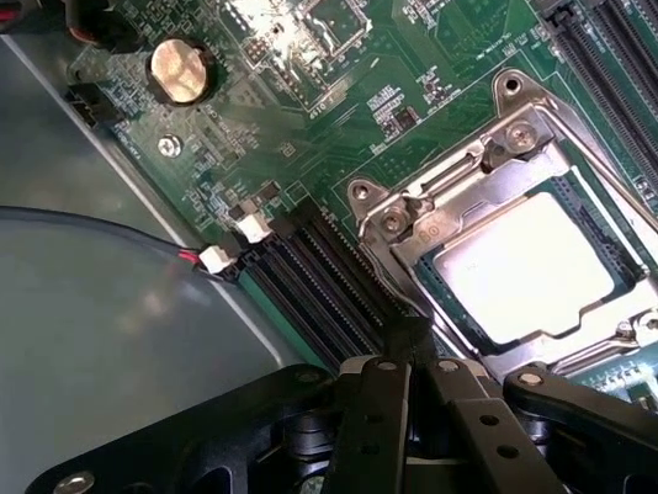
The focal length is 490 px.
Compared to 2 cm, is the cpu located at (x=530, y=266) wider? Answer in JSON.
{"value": true}
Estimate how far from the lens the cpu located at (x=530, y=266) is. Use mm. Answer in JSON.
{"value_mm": 146}
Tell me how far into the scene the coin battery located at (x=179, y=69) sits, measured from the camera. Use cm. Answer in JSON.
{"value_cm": 15.5}
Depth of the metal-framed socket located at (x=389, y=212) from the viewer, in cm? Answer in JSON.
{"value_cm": 15.2}
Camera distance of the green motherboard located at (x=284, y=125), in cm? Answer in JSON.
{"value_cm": 15.8}
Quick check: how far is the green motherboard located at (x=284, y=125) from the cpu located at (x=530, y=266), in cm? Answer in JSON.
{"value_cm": 8.9}
